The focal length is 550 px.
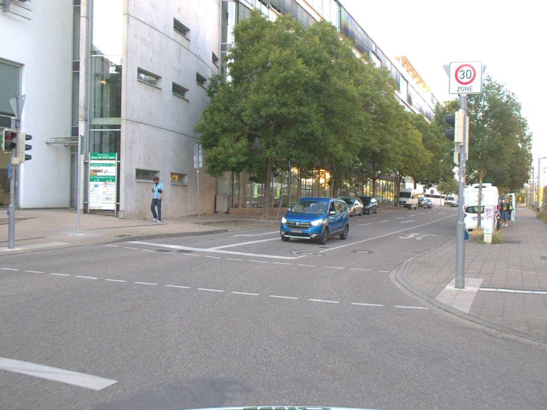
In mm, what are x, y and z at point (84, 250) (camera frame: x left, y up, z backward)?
(5441, -1245, -15752)

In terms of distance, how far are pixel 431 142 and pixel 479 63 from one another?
178ft

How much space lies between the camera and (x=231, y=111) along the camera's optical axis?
2830 cm

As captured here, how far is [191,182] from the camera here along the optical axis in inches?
1177

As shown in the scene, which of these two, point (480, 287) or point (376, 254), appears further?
point (376, 254)

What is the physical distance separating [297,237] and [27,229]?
9.64 metres

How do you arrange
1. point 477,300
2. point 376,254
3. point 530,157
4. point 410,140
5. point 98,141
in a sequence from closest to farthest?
point 477,300, point 376,254, point 98,141, point 530,157, point 410,140

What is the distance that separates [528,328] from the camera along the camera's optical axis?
7.13 m

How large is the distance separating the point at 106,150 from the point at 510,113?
1890cm

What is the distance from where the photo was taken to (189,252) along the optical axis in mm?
16751

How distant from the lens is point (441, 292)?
10278 millimetres

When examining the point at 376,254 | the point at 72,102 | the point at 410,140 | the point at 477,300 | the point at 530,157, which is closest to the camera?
the point at 477,300

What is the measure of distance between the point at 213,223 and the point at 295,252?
34.3 feet

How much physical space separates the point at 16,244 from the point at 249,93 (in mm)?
15062

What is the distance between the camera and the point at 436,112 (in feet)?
89.3

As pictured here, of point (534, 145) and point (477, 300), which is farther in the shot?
point (534, 145)

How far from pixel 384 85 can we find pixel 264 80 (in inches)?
608

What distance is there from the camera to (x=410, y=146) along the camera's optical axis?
53.1m

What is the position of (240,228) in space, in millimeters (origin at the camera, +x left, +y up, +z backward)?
(1635, -1095, -27475)

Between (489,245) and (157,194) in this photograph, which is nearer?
(489,245)

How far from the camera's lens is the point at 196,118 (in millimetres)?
30453

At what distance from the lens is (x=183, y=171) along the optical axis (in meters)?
28.9

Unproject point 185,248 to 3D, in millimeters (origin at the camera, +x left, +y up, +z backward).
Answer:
(2779, -1320, -17375)
